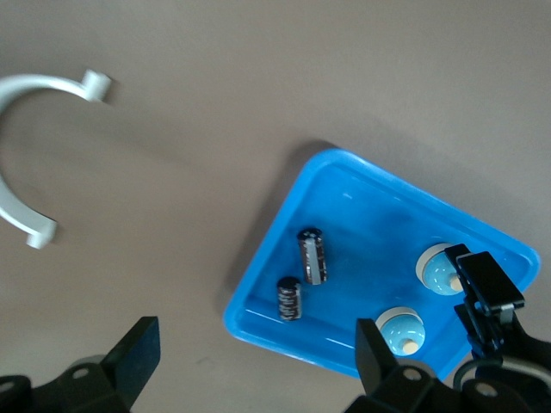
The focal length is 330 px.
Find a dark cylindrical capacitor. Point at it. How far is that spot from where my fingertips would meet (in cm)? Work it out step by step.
Where the fingertips would meet: pixel (257, 336), depth ≈ 16.4 cm
Dark cylindrical capacitor: pixel (311, 241), depth ≈ 36.7 cm
Ahead = object depth - fingertip depth = 36.7 - 16.4 = 20.3 cm
Right of the fingertips ≈ 4.7 cm
Down from the fingertips ≈ -2.8 cm
Straight-line distance = √(ahead² + right² + down²) = √(20.3² + 4.7² + (-2.8)²) = 21.0 cm
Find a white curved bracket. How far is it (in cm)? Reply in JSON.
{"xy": [15, 212], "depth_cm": 34.4}
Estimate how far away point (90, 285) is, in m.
0.403
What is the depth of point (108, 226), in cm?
37.6
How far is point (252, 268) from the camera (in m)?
0.375
